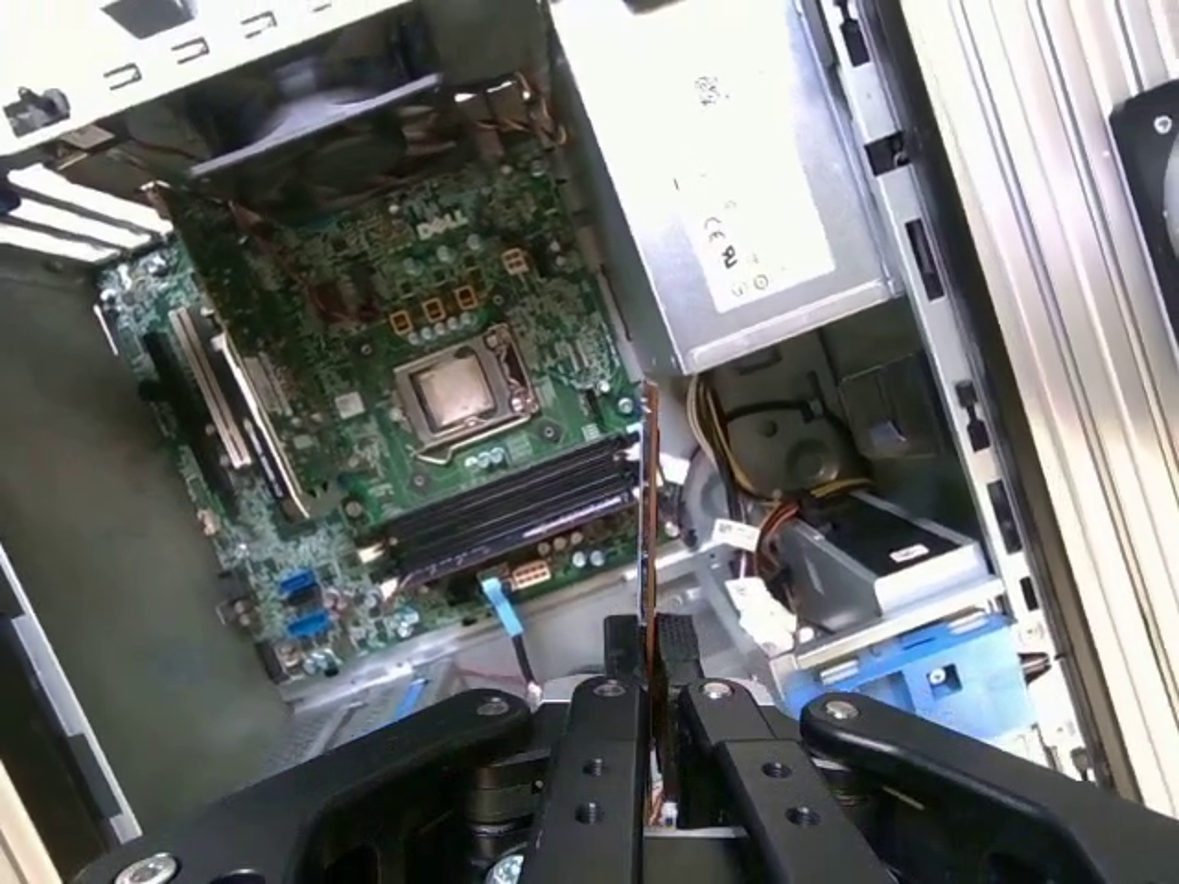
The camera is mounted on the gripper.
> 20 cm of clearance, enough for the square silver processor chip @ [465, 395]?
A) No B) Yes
B
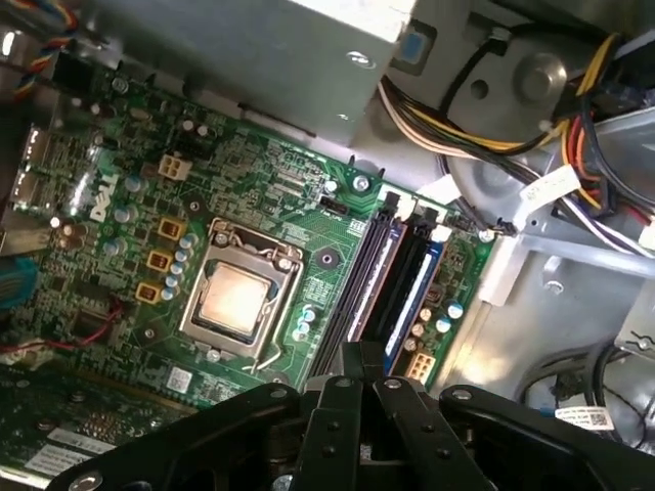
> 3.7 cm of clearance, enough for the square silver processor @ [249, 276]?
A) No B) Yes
A
